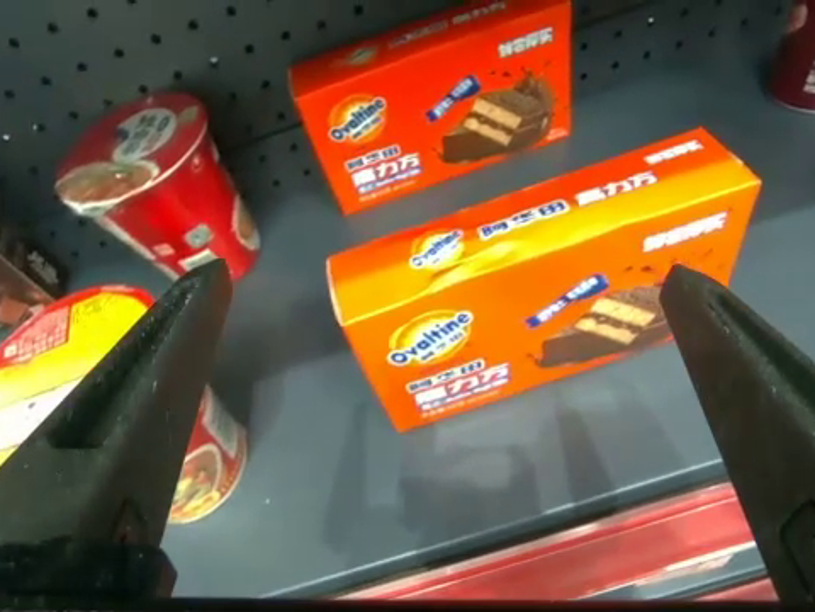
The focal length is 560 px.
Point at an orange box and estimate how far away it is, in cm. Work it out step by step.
Position in the image: (494, 300)
Edge pixels: (353, 349), (751, 211)
Apparent size = √((751 - 353)² + (349 - 211)²) = 421 px
Real size ≈ 17.3 cm
Distance = focal length · real size / apparent size = 560 · 17.3 / 421 = 23.0 cm
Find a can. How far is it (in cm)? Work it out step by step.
Position in the image: (143, 179)
Edge pixels: (102, 225), (226, 173)
Apparent size = √((226 - 102)² + (225 - 173)²) = 134 px
Real size ≈ 7.8 cm
Distance = focal length · real size / apparent size = 560 · 7.8 / 134 = 32.6 cm
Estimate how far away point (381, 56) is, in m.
0.339
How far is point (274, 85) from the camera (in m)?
0.377
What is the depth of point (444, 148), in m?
0.389
